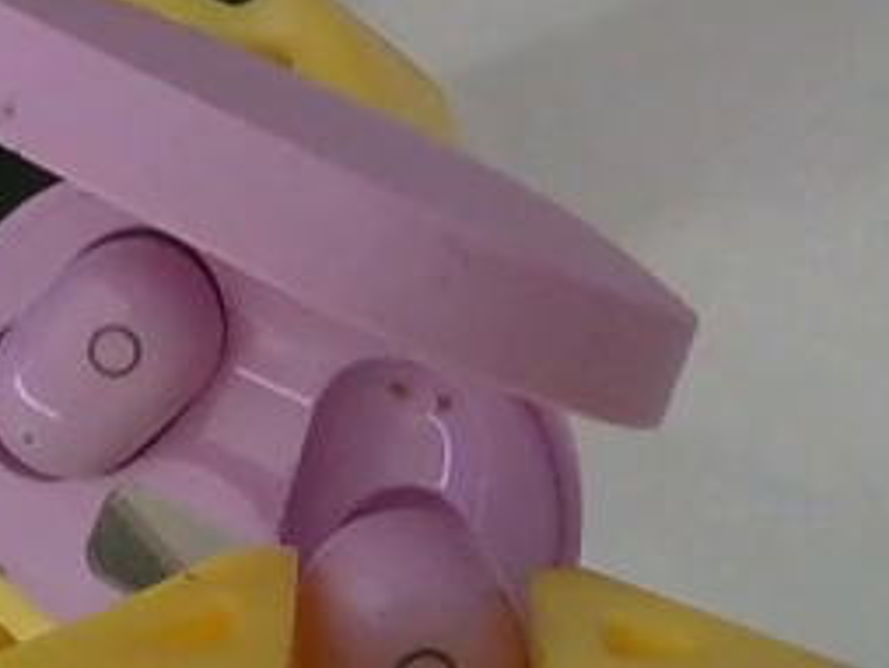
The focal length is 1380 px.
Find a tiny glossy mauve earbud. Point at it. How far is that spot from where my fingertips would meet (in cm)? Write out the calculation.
Where the fingertips would meet: pixel (425, 627), depth ≈ 9.4 cm
Tiny glossy mauve earbud: pixel (113, 347), depth ≈ 10.9 cm
Ahead = object depth − fingertip depth = 10.9 − 9.4 = 1.5 cm
Right of the fingertips ≈ -2.5 cm
Down from the fingertips ≈ -1.7 cm
Straight-line distance = √(ahead² + right² + down²) = √(1.5² + (-2.5)² + (-1.7)²) = 3.4 cm
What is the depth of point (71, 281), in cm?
11.3
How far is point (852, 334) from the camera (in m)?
0.379
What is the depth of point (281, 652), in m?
0.076
